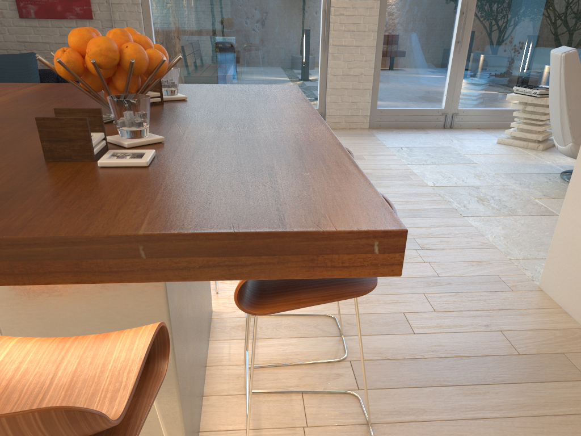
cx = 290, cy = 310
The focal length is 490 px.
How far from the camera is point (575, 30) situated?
226 inches

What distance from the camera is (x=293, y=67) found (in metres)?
5.71

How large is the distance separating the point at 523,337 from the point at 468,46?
4943 mm

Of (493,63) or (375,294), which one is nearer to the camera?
(375,294)

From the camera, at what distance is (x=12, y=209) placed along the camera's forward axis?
731 mm

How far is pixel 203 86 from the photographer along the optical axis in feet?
6.68

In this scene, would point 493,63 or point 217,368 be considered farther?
point 493,63

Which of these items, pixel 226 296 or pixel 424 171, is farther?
pixel 424 171

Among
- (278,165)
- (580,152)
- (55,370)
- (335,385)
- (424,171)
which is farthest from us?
(424,171)

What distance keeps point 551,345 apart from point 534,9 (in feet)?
17.3

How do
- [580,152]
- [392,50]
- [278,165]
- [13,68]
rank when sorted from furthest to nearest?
[392,50] > [13,68] > [580,152] > [278,165]

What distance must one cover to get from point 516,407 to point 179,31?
213 inches

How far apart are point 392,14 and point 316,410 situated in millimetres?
5379

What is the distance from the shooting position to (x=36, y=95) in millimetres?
1743

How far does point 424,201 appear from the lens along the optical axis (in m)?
3.68

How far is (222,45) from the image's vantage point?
554cm

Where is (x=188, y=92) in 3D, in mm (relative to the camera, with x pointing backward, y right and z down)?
(-1863, -386, -821)

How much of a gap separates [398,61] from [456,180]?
241cm

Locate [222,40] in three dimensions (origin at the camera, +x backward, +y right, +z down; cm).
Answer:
(-552, -76, -301)

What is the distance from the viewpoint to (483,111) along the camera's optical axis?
607cm

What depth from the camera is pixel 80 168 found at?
93 centimetres

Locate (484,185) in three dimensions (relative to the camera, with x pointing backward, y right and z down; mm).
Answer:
(-4048, 1586, -1017)

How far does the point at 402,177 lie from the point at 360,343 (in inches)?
123
